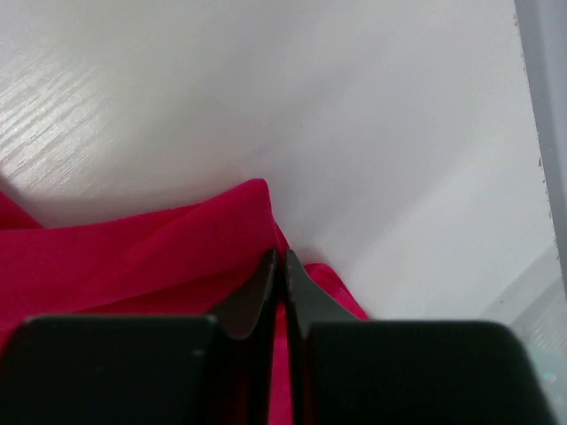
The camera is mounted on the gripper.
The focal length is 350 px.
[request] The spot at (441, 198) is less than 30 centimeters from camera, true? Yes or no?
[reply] Yes.
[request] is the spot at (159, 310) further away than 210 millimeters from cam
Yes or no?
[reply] No.
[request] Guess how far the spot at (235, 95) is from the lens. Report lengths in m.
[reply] 0.122 meters.
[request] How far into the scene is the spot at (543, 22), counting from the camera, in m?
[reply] 0.176 meters.
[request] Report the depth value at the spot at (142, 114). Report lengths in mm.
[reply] 113 millimeters.
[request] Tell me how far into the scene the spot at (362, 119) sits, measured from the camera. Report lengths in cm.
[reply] 14.7 centimeters.
